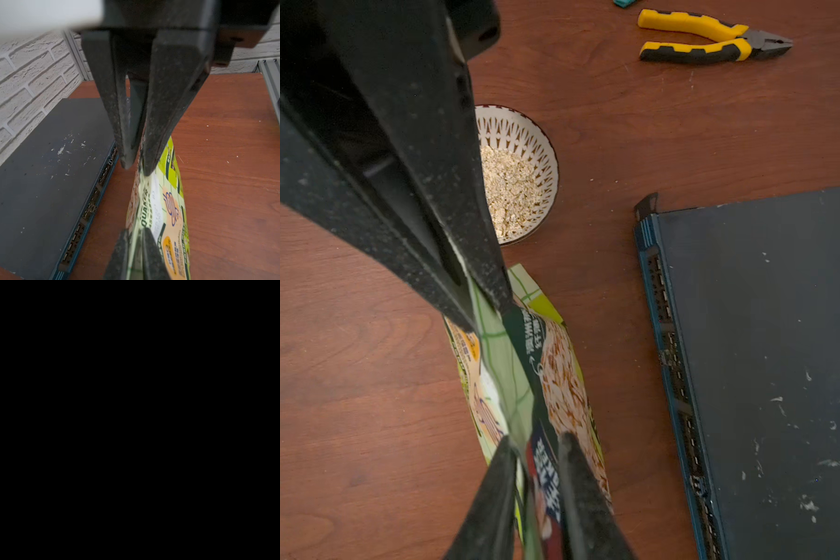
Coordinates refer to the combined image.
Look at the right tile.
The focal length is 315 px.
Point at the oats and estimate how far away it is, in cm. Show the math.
Pixel: (508, 190)
Opposite edges: (503, 150), (523, 233)
Size in the image = sqrt((523 - 503)^2 + (233 - 150)^2) = 85 px
Real size ≈ 7.8 cm
Distance from the camera = focal length * real size / size in the image = 315 * 7.8 / 85 = 28.9 cm
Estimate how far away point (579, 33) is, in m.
0.35
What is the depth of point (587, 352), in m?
0.30
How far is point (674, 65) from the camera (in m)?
0.36
